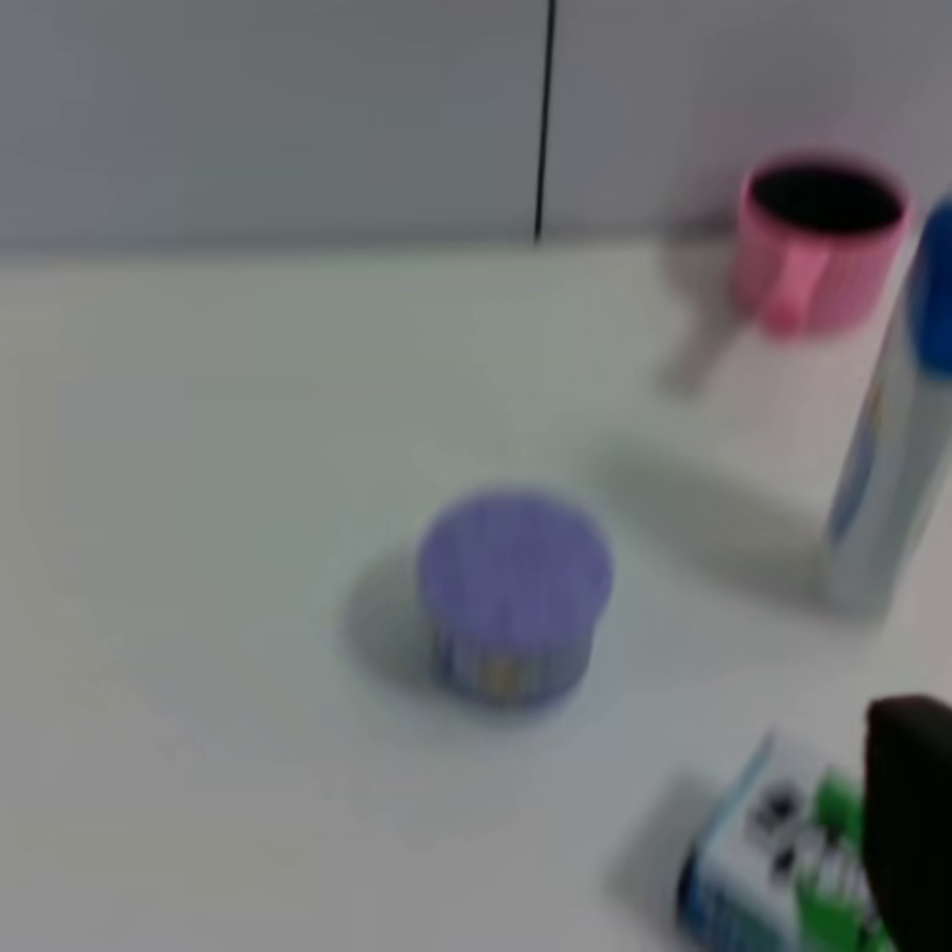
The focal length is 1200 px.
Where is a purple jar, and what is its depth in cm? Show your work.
Pixel: (514, 574)
Endpoints: (515, 490), (515, 703)
Apparent size = 703 - 490 = 213 px
True size ~ 8.6 cm
Depth = focal length * true size / apparent size = 1200 * 8.6 / 213 = 48.5 cm
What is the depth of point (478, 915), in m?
0.431
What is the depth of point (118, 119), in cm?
68.7
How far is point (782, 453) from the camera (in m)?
0.603
